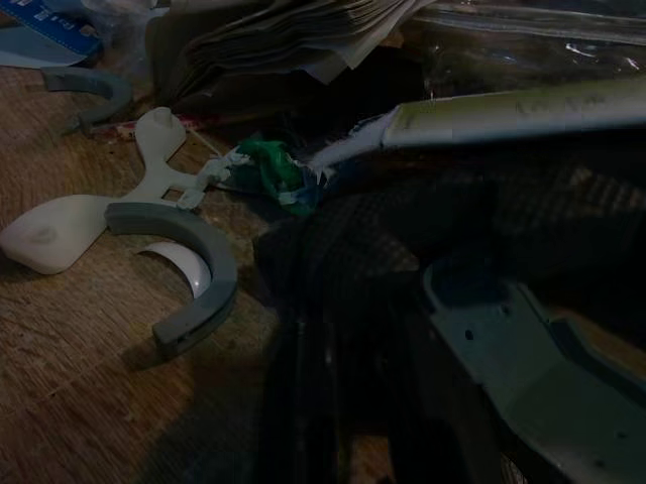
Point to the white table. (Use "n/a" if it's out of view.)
n/a
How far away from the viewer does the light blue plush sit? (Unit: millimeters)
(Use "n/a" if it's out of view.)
n/a
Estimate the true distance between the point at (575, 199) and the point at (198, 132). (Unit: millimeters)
179 millimetres
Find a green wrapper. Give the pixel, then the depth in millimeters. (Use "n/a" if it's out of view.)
(266, 171), 158 millimetres
